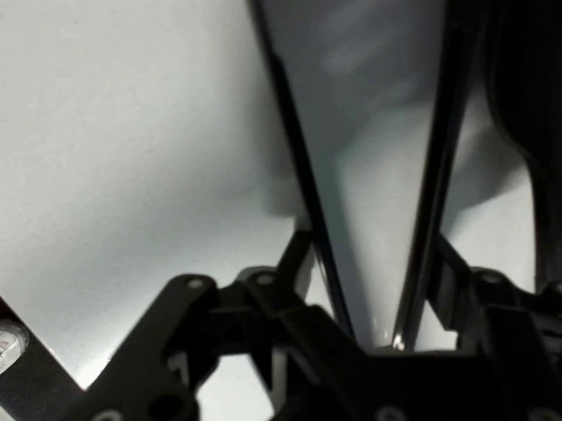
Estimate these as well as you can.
The surface at (122, 146) has a depth from the camera of 14.7 centimetres.
The distance of the surface at (99, 161) from the surface at (122, 146) is about 1.0 centimetres.
The actual distance between the surface at (347, 314) and the surface at (473, 133) is close to 8.7 centimetres.
The z-distance from the camera to the surface at (99, 161) is 14.9 centimetres.
The surface at (473, 133) is at a depth of 15.4 centimetres.
The surface at (427, 333) and the surface at (506, 186) sit about 7.2 centimetres from each other.
